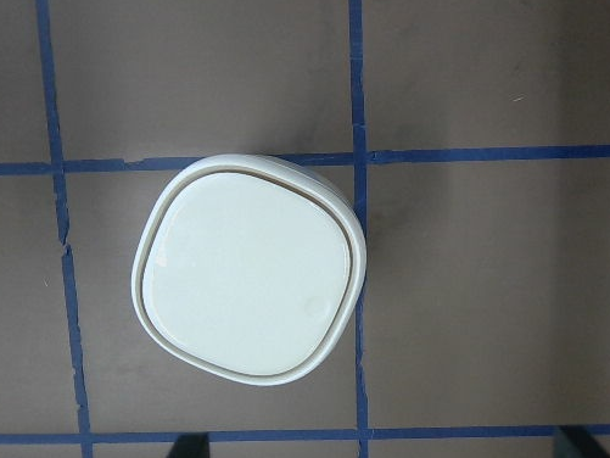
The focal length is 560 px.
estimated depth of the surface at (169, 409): 20 inches
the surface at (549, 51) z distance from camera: 17 inches
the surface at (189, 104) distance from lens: 18 inches
